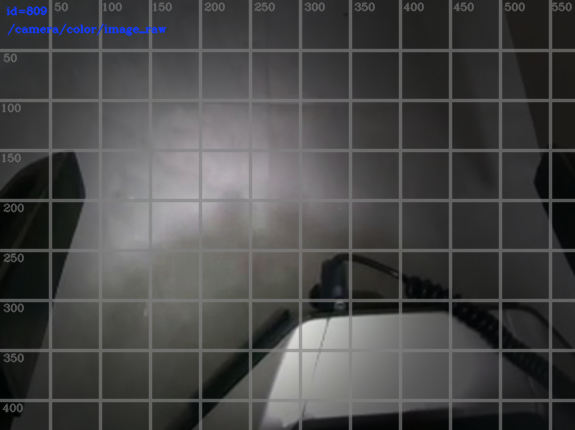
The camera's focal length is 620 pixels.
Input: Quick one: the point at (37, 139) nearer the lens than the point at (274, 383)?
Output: No
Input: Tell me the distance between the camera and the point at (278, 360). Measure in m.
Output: 0.547
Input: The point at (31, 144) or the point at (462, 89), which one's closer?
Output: point at (31, 144)
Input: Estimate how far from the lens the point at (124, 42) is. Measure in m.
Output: 0.781
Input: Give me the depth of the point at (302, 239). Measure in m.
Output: 0.815
